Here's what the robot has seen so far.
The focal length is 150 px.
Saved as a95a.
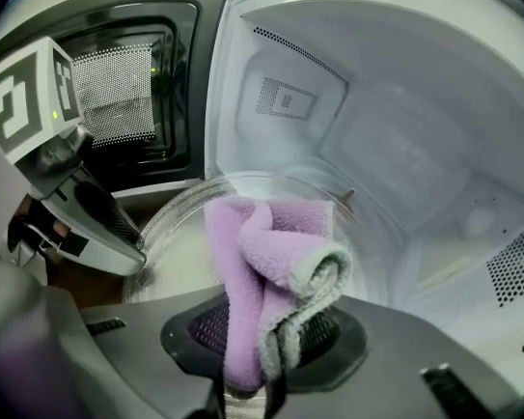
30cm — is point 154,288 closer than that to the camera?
yes
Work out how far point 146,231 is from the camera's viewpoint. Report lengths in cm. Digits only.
13.8
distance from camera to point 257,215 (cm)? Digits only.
9.8
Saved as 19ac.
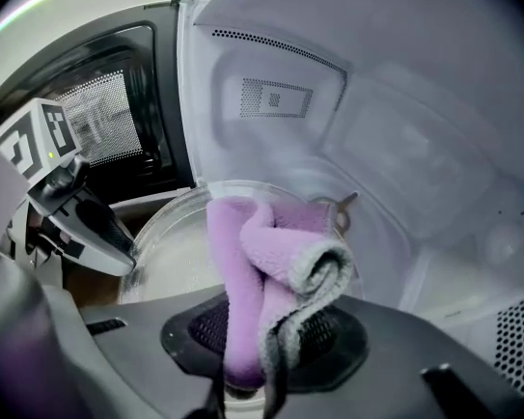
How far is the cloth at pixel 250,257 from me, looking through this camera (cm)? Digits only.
7.5
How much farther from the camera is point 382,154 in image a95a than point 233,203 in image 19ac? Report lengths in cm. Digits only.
11.5
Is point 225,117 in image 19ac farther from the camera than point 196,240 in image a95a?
yes
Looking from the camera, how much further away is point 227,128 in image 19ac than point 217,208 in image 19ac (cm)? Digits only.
8.2
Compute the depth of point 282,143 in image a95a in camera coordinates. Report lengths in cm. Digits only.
26.4
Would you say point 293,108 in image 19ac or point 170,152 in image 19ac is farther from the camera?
point 293,108 in image 19ac
